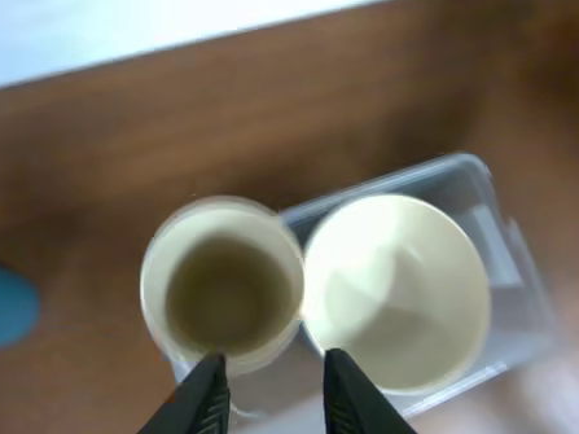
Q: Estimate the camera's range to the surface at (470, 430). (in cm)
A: 43.8 cm
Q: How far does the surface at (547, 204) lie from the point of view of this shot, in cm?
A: 51.5 cm
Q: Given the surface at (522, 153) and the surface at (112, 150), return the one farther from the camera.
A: the surface at (522, 153)
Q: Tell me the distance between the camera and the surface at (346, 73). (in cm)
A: 51.2 cm
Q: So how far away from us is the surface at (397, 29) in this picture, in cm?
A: 53.9 cm
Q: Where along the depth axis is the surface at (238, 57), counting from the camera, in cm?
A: 49.4 cm
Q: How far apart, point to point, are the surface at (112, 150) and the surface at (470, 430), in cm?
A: 48.0 cm
